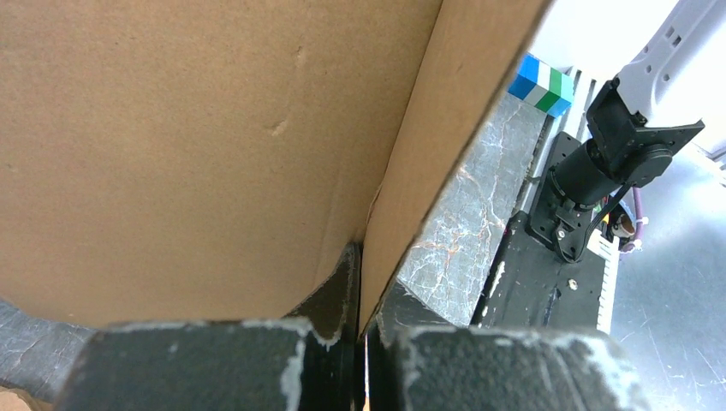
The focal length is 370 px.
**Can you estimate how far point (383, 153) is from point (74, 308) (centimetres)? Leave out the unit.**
21.6

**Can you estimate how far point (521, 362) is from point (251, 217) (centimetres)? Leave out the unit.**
11.9

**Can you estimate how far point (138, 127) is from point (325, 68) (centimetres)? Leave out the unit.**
6.6

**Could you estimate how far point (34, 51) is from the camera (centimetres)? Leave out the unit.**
10.4

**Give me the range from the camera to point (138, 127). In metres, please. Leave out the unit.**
0.117

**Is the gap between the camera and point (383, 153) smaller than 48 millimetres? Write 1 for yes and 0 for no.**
0

